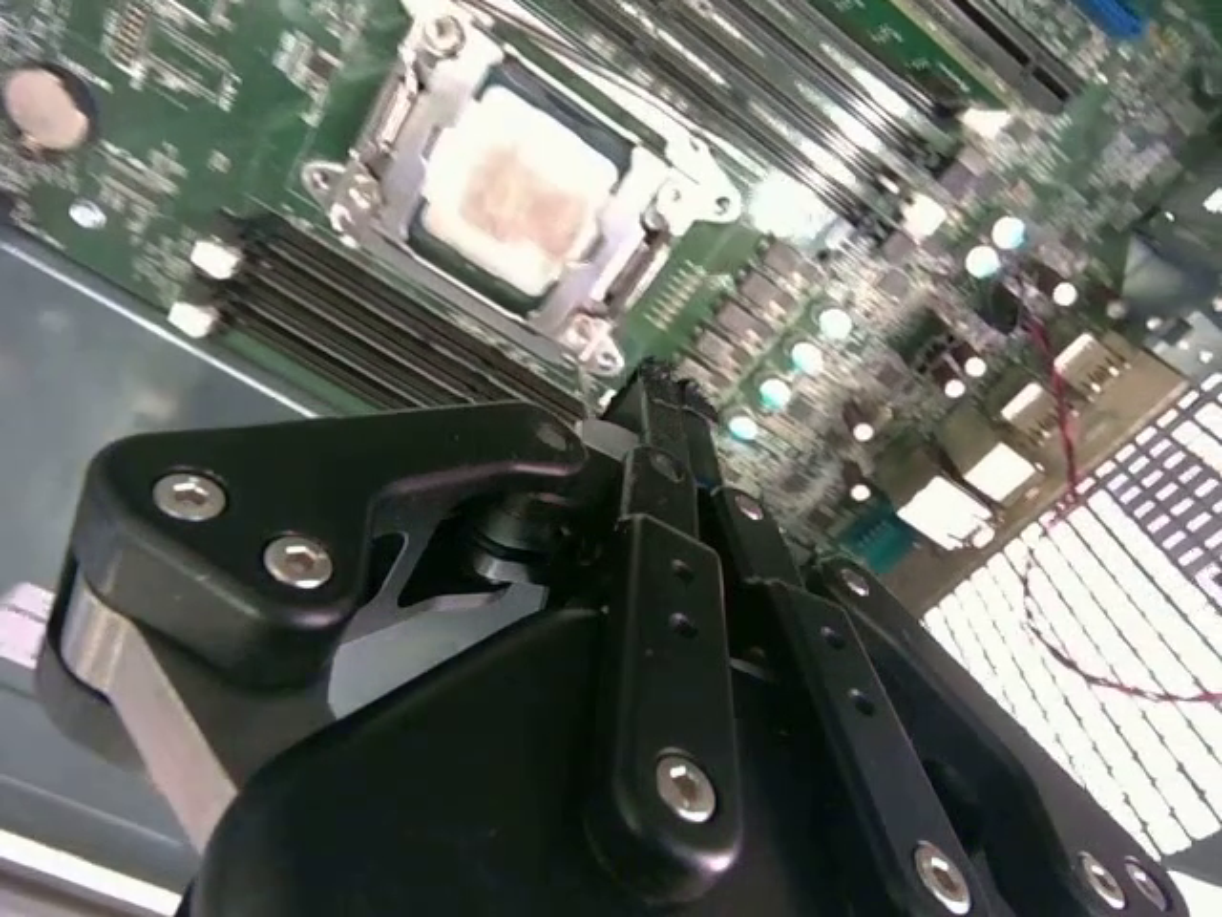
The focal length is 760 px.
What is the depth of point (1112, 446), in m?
0.197
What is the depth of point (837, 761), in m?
0.074
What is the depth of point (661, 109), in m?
0.191
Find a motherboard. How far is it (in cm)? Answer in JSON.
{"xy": [863, 211], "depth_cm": 20.0}
